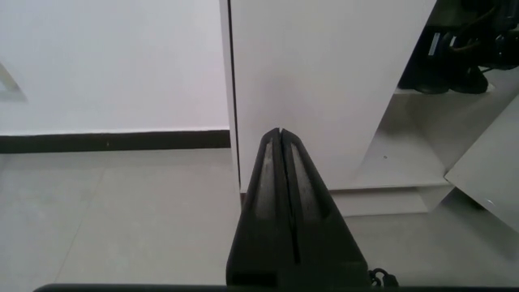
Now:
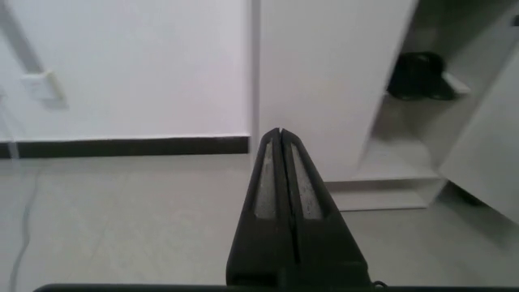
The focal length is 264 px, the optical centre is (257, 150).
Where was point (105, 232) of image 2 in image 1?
[73, 241]
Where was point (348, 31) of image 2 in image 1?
[352, 19]
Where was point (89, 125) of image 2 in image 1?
[53, 118]
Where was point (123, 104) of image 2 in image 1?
[89, 95]
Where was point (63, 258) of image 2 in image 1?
[25, 272]
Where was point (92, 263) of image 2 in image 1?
[58, 278]
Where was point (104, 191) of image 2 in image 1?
[73, 193]
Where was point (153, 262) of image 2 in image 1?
[126, 277]
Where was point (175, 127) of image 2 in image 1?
[152, 120]
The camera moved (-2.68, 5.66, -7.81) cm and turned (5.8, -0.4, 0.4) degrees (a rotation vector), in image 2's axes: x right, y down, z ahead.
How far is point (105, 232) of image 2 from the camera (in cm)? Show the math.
Same point in image 1: (73, 241)
Lens distortion: small
Without the rotation = (73, 241) rotated by (-5.8, 0.4, -0.4) degrees = (69, 273)
Disparity in y = 273 - 232 = 41 px
Pixels from centre = 273 - 150 = 123 px
Depth = (focal length * move down - pixels from centre * move ahead) / disparity = (264 * 5.66 - 123 * (-7.81)) / 41 = (1494.24 - (-960.63)) / 41 = 2454.87 / 41 = 59.9 cm
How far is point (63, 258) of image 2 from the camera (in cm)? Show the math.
Same point in image 1: (25, 272)
Lens distortion: small
Without the rotation = (25, 272) rotated by (-5.8, 0.4, -0.4) degrees = (17, 307)
Disparity in y = 307 - 258 = 49 px
Pixels from centre = 307 - 150 = 157 px
Depth = (focal length * move down - pixels from centre * move ahead) / disparity = (264 * 5.66 - 157 * (-7.81)) / 49 = (1494.24 - (-1226.17)) / 49 = 2720.41 / 49 = 55.5 cm
